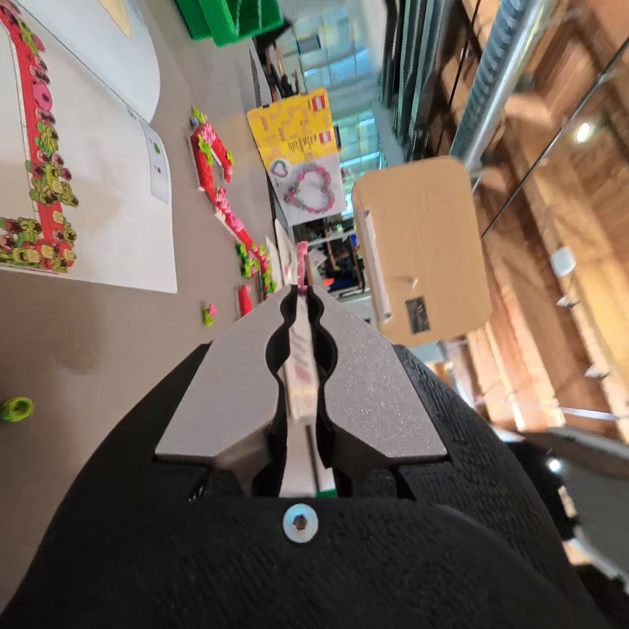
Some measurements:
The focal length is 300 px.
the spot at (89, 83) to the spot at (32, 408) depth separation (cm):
5
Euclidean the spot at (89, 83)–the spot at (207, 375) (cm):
18
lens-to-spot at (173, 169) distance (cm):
23
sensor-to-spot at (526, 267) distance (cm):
438
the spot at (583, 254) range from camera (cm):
313
